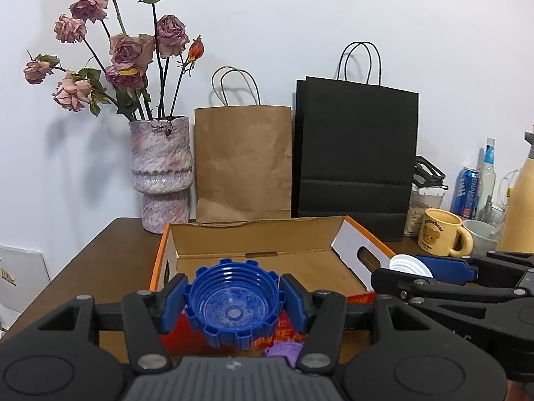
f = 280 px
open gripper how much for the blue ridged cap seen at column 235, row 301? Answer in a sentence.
The blue ridged cap seen at column 235, row 301 measures 5 centimetres across.
